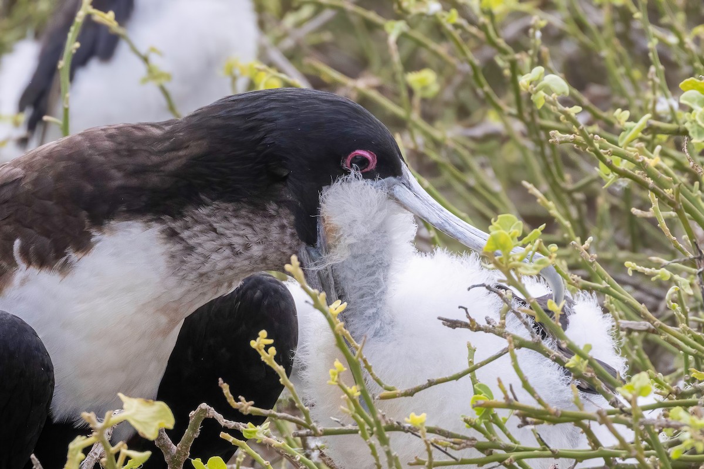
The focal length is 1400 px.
viewer distance to the yellow-green leaf seen at (145,415): 72.7 cm
gripper opening for the yellow-green leaf seen at (145,415): 1.9 cm
the yellow-green leaf seen at (145,415) actual length: 2.8 cm
